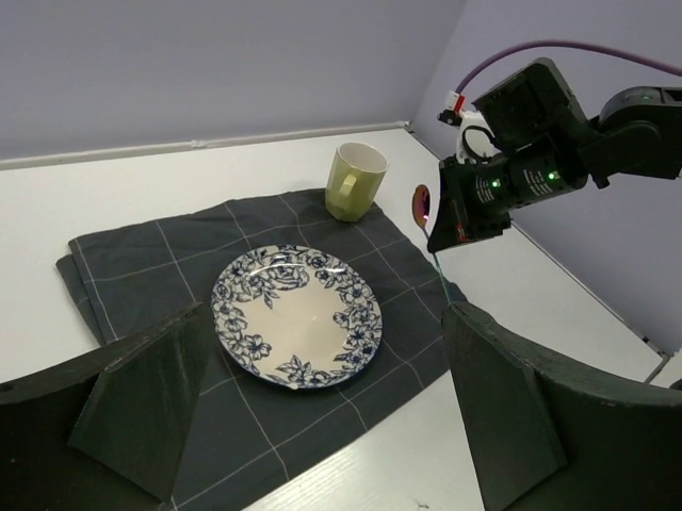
Q1. What's the z-distance of the plate at 296,316 from the camera (centimetres)? Digits only.
A1. 52.2

Q2. What's the z-distance of the surface at 564,96 from the camera (centimetres)? Digits only.
A2. 34.8

Q3. What's the z-distance of the surface at 341,126 from the camera (centimetres)? Digits only.
A3. 91.9

Q4. What's the z-distance of the surface at 16,115 from the camera (centimetres)? Digits only.
A4. 55.3

Q5. What's the z-distance of the surface at 204,230 from the camera (centimetres)? Digits only.
A5. 56.5

